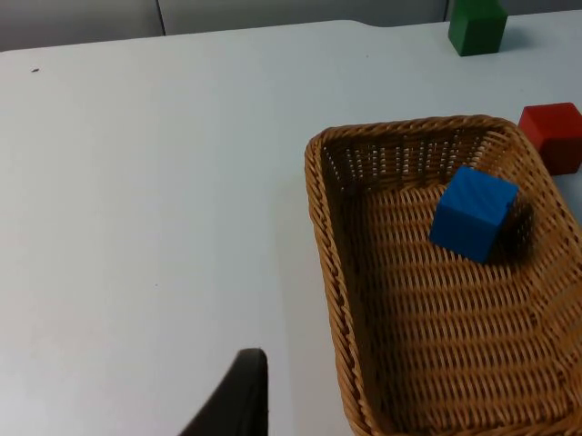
**Question:** Of left or right, which half of the picture contains the green cube at pixel (477,20)?
**Answer:** right

**Question:** Should a planner that only sees the left half of the picture be able to grasp the green cube at pixel (477,20)?
**Answer:** no

